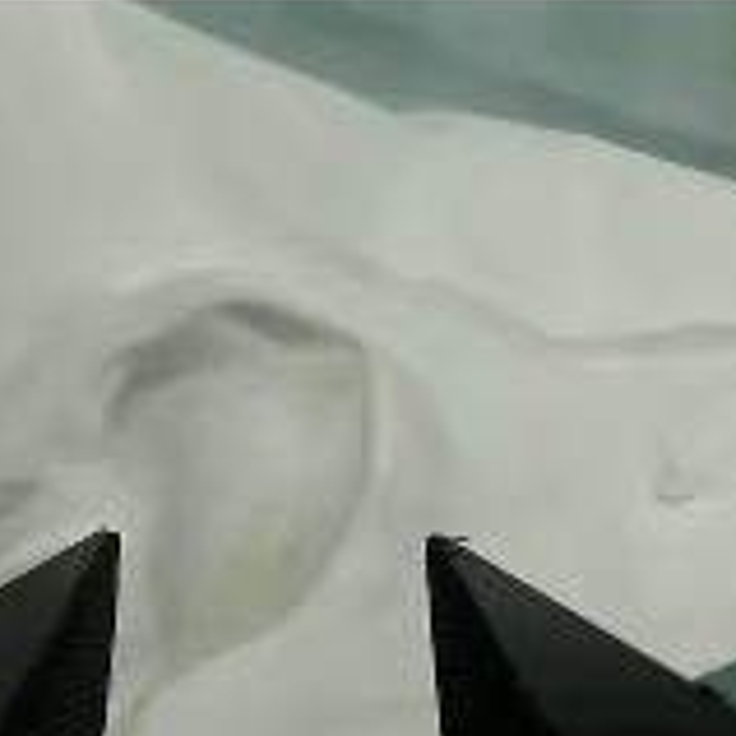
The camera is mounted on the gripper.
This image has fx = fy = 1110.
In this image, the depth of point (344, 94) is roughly 22.6 centimetres.
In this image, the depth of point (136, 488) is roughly 22.6 centimetres.
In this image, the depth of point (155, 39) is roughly 19.3 centimetres.
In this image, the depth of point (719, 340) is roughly 36.9 centimetres.
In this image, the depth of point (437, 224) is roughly 25.9 centimetres.
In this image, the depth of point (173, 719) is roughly 25.7 centimetres.
